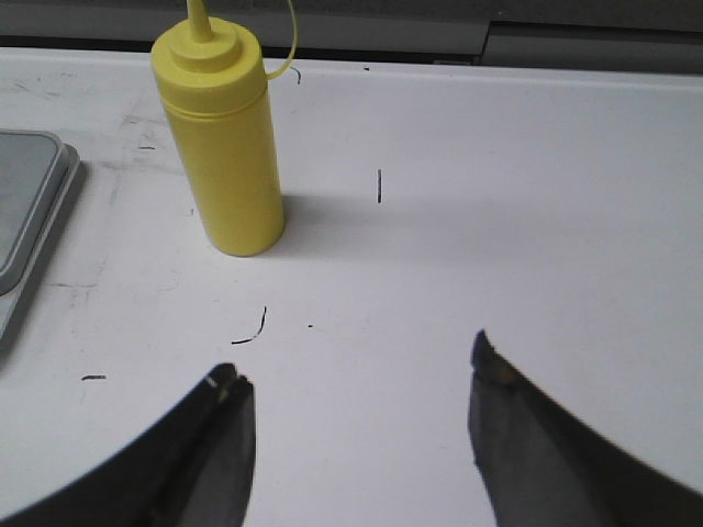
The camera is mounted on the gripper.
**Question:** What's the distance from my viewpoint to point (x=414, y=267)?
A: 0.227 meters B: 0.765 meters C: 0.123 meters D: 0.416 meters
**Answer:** D

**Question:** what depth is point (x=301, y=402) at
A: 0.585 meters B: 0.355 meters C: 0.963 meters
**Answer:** B

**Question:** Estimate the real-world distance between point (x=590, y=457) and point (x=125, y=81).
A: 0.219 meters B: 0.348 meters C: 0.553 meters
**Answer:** C

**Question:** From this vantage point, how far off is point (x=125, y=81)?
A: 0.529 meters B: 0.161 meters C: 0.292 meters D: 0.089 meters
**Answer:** A

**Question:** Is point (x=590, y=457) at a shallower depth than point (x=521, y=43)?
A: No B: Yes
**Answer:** B

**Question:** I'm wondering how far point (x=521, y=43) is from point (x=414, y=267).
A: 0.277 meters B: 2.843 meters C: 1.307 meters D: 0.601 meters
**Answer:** A

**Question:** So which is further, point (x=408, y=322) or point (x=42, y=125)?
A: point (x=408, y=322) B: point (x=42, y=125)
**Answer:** B

